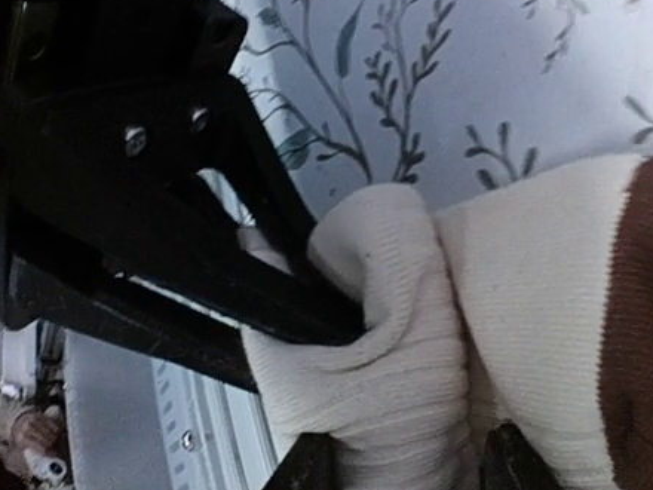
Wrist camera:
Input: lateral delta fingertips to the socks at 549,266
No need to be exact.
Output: right: 2 centimeters
